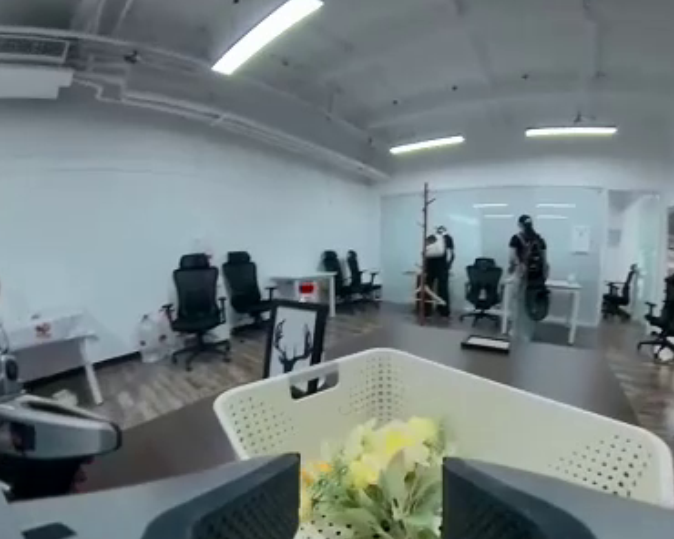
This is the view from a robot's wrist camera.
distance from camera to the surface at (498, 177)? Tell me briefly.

Roughly 429cm.

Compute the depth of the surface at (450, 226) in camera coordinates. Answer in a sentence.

I'd estimate 485cm.

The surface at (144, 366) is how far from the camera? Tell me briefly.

Roughly 261cm from the viewpoint.

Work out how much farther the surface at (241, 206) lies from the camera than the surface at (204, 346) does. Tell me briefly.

Close to 98cm.

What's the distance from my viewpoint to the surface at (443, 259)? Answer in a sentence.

I'd say 432cm.

